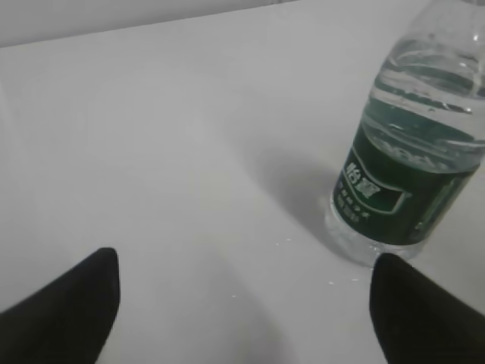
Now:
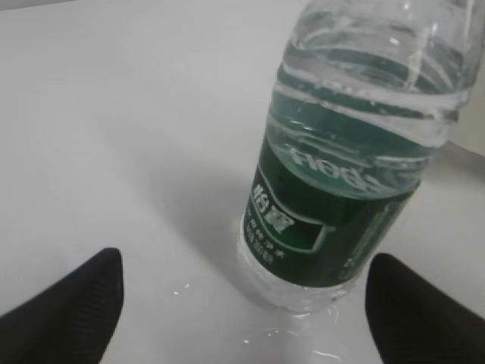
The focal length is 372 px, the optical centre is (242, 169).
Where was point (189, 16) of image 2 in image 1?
[274, 30]
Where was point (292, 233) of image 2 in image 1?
[377, 197]
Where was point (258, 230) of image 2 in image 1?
[348, 198]
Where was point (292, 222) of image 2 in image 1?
[379, 189]
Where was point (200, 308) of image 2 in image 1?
[297, 256]
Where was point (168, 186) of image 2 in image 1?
[267, 168]
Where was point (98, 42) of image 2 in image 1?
[201, 53]
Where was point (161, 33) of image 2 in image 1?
[252, 45]
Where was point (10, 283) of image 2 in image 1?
[164, 225]
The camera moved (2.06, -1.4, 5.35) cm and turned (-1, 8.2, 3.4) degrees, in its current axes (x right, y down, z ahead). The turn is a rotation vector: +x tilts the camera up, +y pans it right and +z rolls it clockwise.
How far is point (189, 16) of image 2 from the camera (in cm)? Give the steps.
Same point in image 1: (274, 30)
Lens distortion: small
Corrected for the turn = (274, 30) rotated by (1, -8.2, -3.4) degrees = (212, 23)
Shift in x = 212 − 189 = 23 px
Pixels from centre = 212 − 242 = -30 px
Depth = (focal length × move right − pixels from centre × move ahead) ÷ shift = (372 × 2.06 − (-30) × 5.35) ÷ 23 = (766.32 − (-160.5)) ÷ 23 = 926.82 ÷ 23 = 40.3 cm
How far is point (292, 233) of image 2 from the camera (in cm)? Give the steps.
Same point in image 1: (377, 197)
Lens distortion: small
Corrected for the turn = (377, 197) rotated by (1, -8.2, -3.4) degrees = (320, 183)
Shift in y = 183 − 233 = -50 px
Pixels from centre = 183 − 169 = 14 px
Depth = (focal length × move down − pixels from centre × move ahead) ÷ shift = (372 × (-1.4) − 14 × 5.35) ÷ (-50) = (-520.8 − 74.9) ÷ (-50) = -595.7 ÷ (-50) = 11.9 cm
